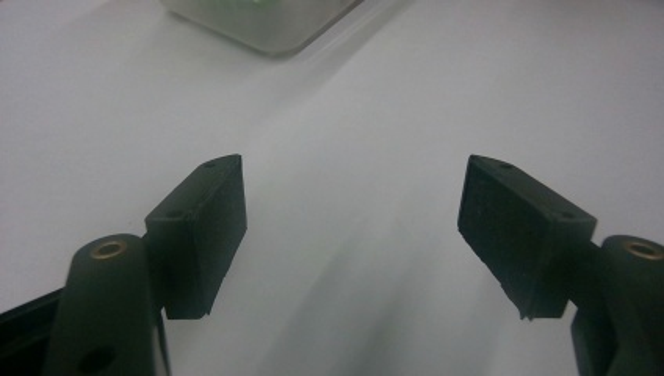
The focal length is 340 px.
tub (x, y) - 257,19
